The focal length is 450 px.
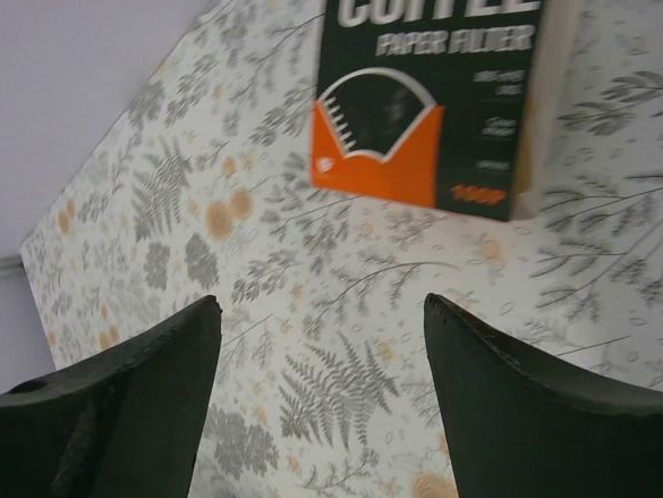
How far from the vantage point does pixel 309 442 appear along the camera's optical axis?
1.372ft

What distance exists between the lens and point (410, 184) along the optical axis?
0.25 metres

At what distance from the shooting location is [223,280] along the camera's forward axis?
45.9cm

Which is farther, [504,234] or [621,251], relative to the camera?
[504,234]

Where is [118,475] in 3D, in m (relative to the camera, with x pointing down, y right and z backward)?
(0.040, -0.037, -0.077)

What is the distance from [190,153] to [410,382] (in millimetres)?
312

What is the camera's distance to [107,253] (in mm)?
611

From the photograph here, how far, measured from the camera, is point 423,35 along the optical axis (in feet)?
0.74

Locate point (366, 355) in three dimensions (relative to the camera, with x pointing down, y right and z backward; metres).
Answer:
(0.086, 0.028, -0.359)

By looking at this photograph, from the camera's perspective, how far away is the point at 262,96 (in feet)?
1.26

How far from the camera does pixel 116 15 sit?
1.247ft

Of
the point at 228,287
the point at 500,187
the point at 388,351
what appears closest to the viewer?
the point at 500,187

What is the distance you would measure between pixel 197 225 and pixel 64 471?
42.7cm

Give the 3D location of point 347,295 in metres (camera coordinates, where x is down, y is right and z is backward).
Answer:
(0.038, 0.013, -0.362)

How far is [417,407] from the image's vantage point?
0.34 metres

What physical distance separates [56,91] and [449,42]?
412 millimetres

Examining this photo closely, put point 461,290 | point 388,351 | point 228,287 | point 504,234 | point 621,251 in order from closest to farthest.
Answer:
1. point 621,251
2. point 504,234
3. point 461,290
4. point 388,351
5. point 228,287

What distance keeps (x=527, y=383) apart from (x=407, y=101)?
189 millimetres

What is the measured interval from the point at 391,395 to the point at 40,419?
0.32 metres

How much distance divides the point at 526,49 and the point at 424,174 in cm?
7.4

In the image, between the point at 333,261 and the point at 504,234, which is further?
the point at 333,261

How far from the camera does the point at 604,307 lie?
0.25 meters

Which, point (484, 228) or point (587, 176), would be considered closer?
point (587, 176)
